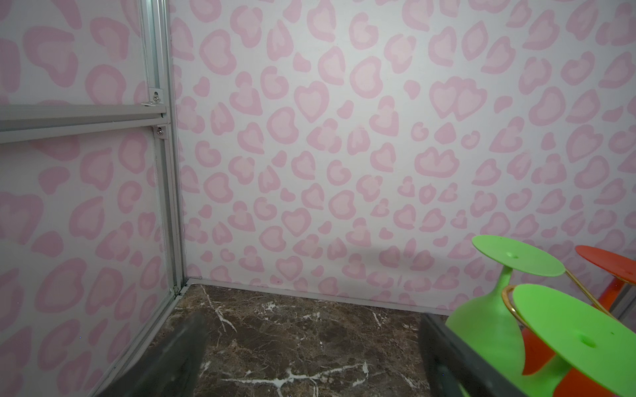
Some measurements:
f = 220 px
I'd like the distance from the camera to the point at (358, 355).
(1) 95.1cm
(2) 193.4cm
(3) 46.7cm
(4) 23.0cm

3

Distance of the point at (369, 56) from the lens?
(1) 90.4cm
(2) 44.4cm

2

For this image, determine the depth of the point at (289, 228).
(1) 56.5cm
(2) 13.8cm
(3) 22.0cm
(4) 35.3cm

1

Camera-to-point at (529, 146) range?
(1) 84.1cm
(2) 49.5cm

2

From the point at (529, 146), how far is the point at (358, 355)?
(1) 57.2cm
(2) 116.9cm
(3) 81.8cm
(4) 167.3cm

1

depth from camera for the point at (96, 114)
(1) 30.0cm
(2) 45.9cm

1

